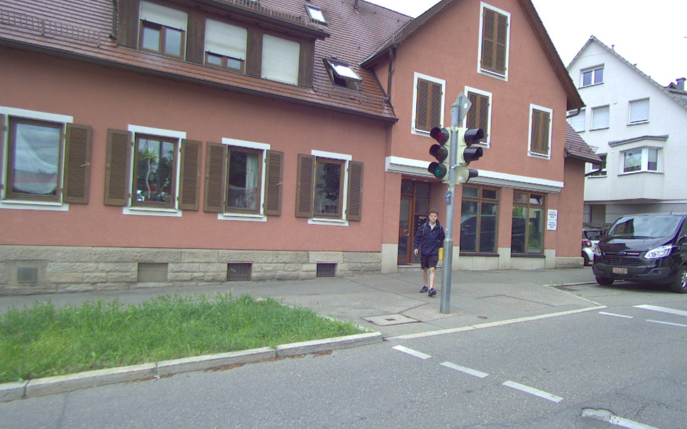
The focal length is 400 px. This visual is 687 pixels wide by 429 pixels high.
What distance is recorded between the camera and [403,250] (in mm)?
12751

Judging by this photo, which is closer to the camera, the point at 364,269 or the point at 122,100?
the point at 122,100

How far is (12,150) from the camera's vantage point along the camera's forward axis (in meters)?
7.66

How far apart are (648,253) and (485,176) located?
472cm

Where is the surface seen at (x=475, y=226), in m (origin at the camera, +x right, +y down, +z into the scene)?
(4.26, 0.36, 13.09)

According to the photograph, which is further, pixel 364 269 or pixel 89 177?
pixel 364 269

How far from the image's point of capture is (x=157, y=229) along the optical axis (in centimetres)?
865

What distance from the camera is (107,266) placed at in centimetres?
818

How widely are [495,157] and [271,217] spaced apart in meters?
7.61

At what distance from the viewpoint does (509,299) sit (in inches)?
296

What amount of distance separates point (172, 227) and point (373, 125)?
19.1 feet

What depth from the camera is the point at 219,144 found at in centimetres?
921

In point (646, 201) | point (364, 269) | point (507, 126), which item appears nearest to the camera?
point (364, 269)

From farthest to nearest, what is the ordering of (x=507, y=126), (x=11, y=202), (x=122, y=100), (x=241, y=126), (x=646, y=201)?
(x=646, y=201) → (x=507, y=126) → (x=241, y=126) → (x=122, y=100) → (x=11, y=202)

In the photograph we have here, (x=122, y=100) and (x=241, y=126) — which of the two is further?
(x=241, y=126)

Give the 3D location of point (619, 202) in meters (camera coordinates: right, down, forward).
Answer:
(15.97, -0.64, 23.57)

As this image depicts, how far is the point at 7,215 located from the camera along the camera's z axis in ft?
24.5

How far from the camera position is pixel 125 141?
832cm

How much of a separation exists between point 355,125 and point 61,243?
719 cm

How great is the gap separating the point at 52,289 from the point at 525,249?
13.6m

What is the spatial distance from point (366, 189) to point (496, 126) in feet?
17.0

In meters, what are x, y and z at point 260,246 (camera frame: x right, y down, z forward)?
(-2.01, 0.73, 9.67)

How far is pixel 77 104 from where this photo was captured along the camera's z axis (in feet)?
26.1
